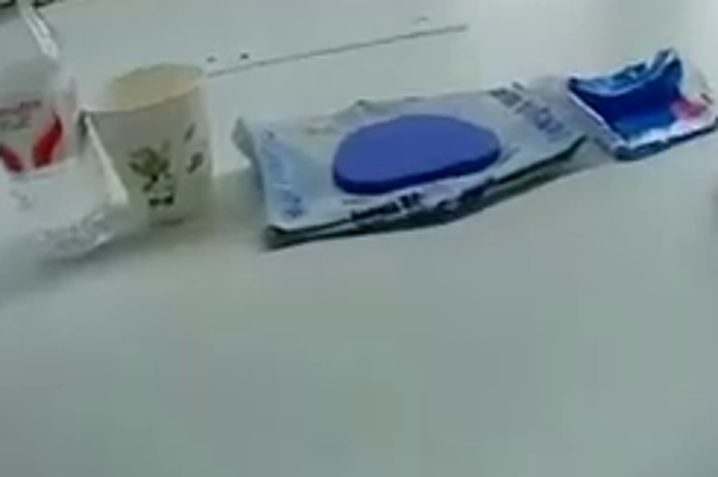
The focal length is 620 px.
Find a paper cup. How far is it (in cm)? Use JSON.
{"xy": [150, 109], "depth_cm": 32.2}
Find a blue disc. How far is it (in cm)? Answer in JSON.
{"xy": [417, 150], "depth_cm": 38.1}
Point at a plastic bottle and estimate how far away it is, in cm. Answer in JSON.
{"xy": [19, 77], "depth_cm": 28.8}
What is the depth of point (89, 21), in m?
0.831
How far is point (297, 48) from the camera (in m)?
0.596
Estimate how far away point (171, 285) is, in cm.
32.5
